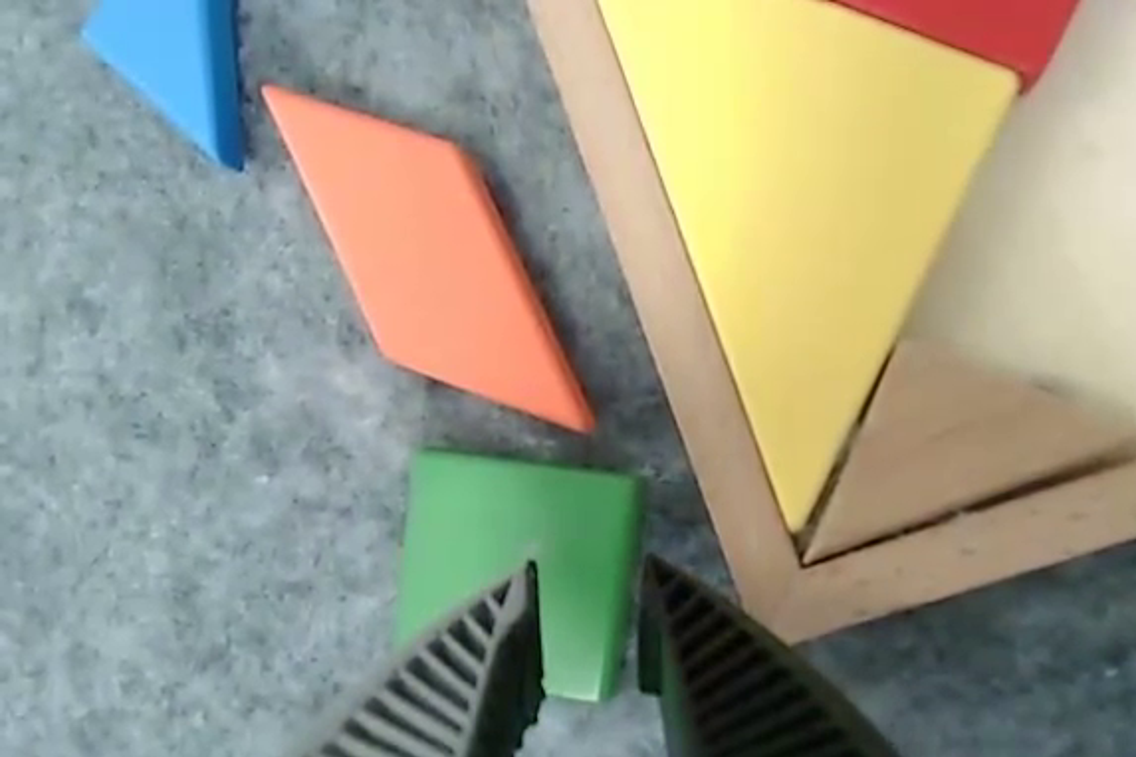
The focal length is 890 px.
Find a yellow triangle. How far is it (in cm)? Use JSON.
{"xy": [817, 133], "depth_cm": 12.7}
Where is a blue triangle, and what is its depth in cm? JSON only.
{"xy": [173, 48], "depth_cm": 14.4}
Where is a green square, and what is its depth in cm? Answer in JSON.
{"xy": [486, 514], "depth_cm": 13.6}
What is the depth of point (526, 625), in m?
0.11
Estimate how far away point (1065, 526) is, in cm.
12.4
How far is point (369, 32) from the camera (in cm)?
14.7
